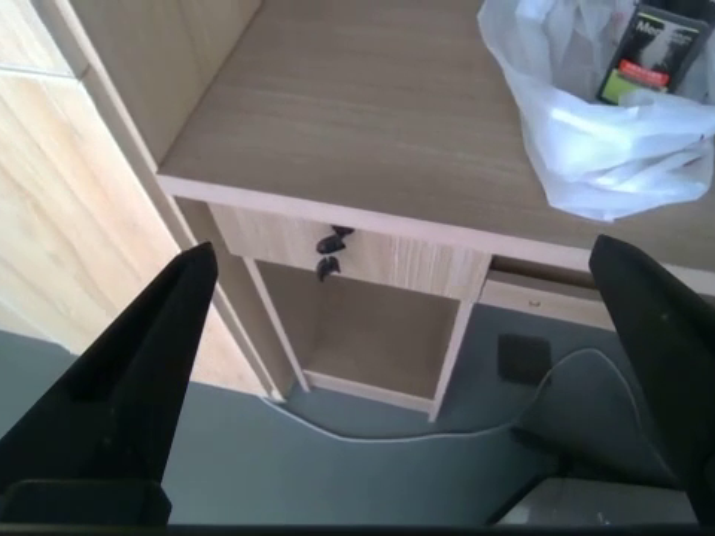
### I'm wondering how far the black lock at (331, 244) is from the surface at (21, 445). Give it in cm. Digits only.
38.3

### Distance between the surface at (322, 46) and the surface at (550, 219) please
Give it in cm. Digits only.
31.1

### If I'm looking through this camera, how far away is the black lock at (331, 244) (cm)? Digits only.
45.2

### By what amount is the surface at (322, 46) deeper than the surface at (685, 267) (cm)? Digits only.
16.6

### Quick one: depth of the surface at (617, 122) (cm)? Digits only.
33.2

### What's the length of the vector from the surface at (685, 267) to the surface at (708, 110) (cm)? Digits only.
11.3

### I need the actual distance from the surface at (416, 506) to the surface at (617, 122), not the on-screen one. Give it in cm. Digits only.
79.1

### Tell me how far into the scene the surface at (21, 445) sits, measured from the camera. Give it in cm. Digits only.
7.3

